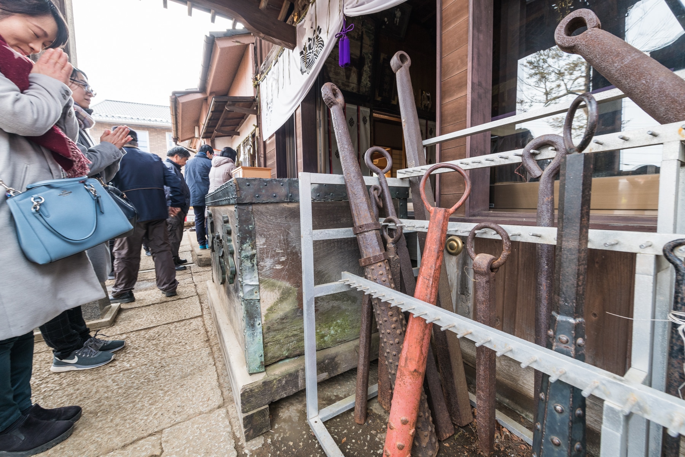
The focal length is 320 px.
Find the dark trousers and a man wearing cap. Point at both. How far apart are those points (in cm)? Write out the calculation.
Dark trousers: at (133, 257), depth ≈ 269.4 cm
Man wearing cap: at (149, 223), depth ≈ 281.3 cm
Offset across the image ≈ 29.5 cm
Depth offset = 281.3 − 269.4 = 11.9 cm
Straight-line distance = √(offset across the image² + depth offset²) = √(29.5² + 11.9²) = 31.8 cm
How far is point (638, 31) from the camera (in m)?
1.401
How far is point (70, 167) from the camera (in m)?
1.386
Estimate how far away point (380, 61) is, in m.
3.775
